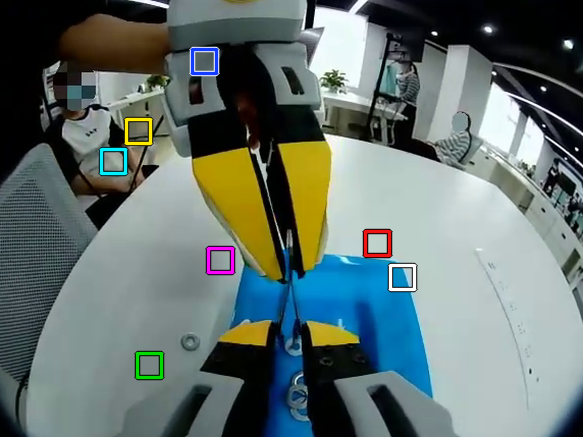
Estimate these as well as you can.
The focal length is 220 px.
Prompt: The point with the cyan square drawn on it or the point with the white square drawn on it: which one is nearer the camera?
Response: The point with the white square drawn on it

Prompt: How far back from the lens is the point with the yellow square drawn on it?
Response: 2.69 metres

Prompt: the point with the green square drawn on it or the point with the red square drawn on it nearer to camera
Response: The point with the green square drawn on it

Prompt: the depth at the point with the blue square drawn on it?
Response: 0.08 metres

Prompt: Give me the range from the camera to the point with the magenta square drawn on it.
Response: 0.21 metres

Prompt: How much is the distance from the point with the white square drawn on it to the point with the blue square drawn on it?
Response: 0.19 metres

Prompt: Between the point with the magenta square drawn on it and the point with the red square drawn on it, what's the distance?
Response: 0.18 metres

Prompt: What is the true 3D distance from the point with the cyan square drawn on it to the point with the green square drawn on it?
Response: 0.87 metres

